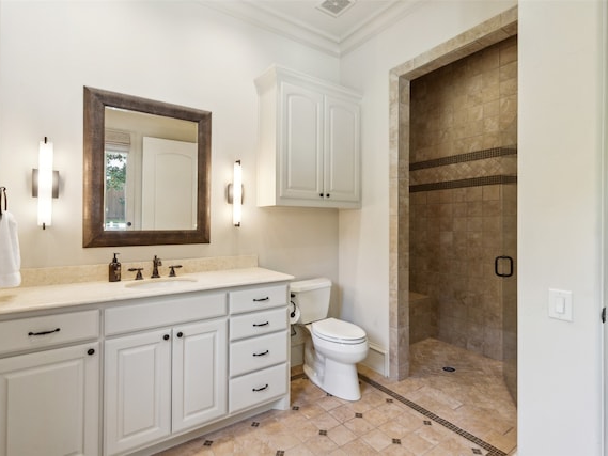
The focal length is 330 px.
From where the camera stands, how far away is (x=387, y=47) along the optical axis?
9.10ft

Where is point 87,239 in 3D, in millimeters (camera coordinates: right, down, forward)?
(-1366, 74, 2048)

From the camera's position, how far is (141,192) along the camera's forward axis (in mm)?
2246

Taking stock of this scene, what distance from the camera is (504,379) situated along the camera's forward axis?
105 inches

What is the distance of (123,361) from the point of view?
1689mm

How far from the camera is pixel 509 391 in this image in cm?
250

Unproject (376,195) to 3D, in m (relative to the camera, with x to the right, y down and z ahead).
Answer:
(0.64, -0.28, 2.87)

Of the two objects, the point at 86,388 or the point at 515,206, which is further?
the point at 515,206

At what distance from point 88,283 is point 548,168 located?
98.6 inches

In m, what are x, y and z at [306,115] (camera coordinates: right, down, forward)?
(0.02, -0.92, 2.66)

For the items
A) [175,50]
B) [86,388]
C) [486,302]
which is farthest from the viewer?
[486,302]

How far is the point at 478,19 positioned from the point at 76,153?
2.74 meters

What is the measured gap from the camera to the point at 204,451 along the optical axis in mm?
1880

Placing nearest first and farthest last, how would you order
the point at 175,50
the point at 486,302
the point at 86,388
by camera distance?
the point at 86,388
the point at 175,50
the point at 486,302

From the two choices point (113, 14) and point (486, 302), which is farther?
point (486, 302)

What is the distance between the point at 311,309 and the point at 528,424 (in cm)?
164

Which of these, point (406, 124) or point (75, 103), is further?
point (406, 124)

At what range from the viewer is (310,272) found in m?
3.06

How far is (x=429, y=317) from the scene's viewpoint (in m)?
3.73

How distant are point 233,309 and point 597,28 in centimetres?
215

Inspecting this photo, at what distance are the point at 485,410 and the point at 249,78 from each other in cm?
307

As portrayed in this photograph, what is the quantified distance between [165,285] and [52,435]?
903 mm

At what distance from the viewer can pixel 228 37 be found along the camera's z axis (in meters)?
2.62
